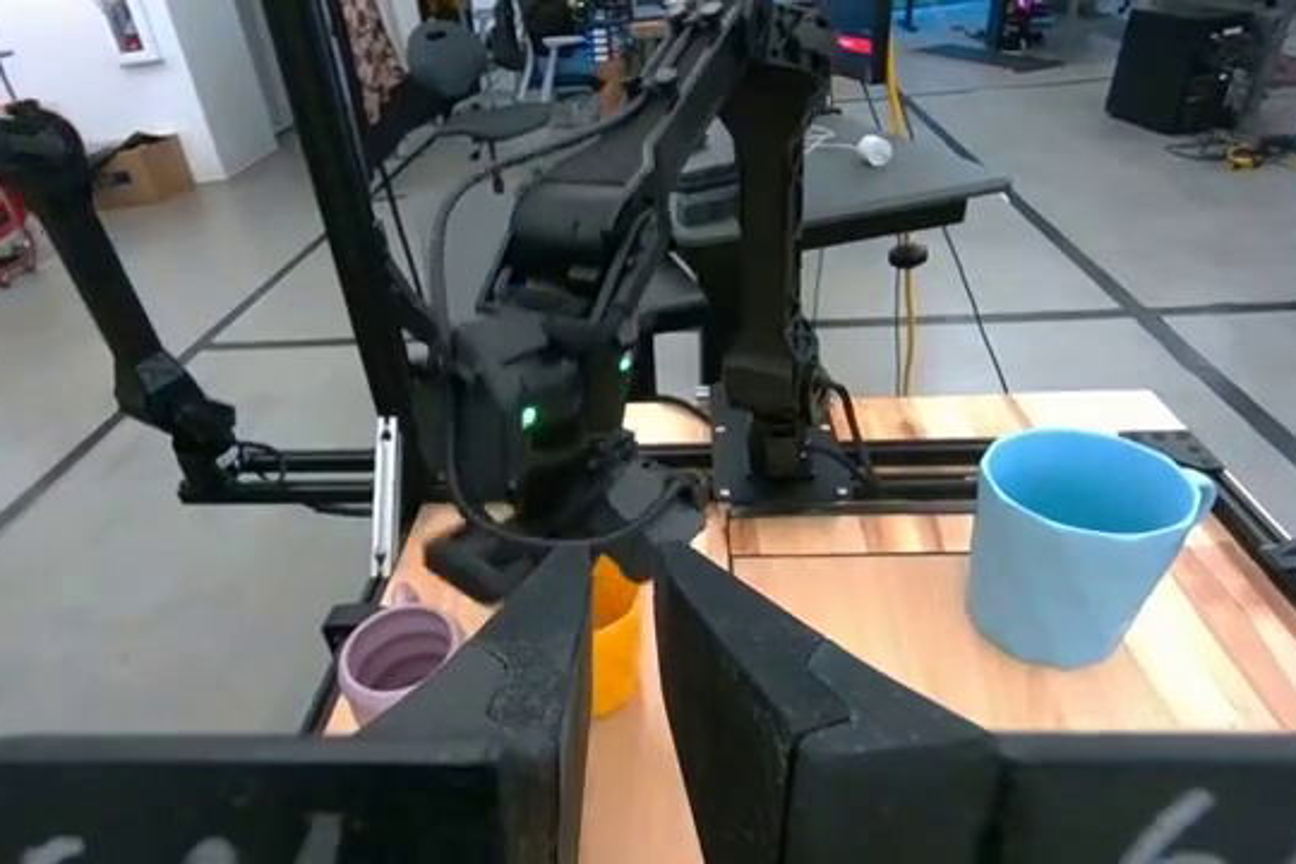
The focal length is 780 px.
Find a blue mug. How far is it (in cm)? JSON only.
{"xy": [1093, 505], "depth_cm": 39.2}
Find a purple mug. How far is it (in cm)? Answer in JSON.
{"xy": [399, 646], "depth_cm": 54.7}
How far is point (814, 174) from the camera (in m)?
1.092
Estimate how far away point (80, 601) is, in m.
2.025
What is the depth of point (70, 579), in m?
2.106
